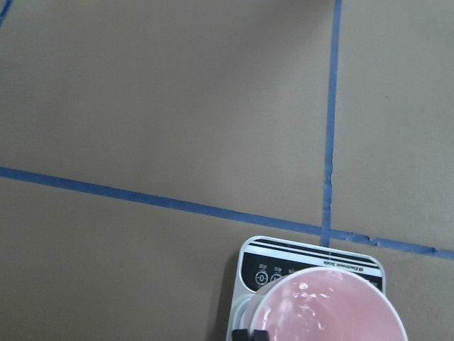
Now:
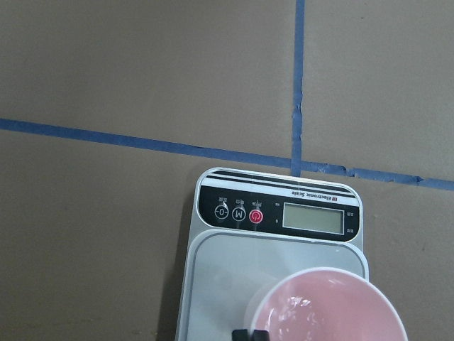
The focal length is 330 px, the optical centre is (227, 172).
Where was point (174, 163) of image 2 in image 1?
[218, 227]
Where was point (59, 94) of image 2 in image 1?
[119, 158]
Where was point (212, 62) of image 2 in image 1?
[254, 134]
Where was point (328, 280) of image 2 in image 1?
out of view
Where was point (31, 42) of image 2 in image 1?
[95, 108]
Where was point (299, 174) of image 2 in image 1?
[328, 242]
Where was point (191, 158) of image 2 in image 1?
[233, 222]
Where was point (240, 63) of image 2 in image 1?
[278, 136]
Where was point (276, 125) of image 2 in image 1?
[308, 195]
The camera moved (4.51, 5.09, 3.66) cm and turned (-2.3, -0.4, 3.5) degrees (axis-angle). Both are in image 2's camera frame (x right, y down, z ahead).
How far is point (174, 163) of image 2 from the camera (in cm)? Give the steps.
In image 1: (218, 227)
Lens distortion: small
Without the rotation = (218, 227) rotated by (2.3, 0.4, -3.5) degrees = (223, 214)
Parallax in y = 214 - 163 = 51 px
Pixels from centre = 214 - 172 = 42 px
Depth = (focal length * move down - pixels from centre * move ahead) / parallax = (330 * 5.09 - 42 * 3.66) / 51 = (1679.7 - 153.72) / 51 = 1525.98 / 51 = 29.9 cm
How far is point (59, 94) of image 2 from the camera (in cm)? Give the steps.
In image 1: (119, 158)
Lens distortion: small
Without the rotation = (119, 158) rotated by (2.3, 0.4, -3.5) degrees = (120, 151)
Parallax in x = 120 - 59 = 61 px
Pixels from centre = 120 - 227 = -107 px
Depth = (focal length * move right - pixels from centre * move ahead) / parallax = (330 * 4.51 - (-107) * 3.66) / 61 = (1488.3 - (-391.62)) / 61 = 1879.92 / 61 = 30.8 cm
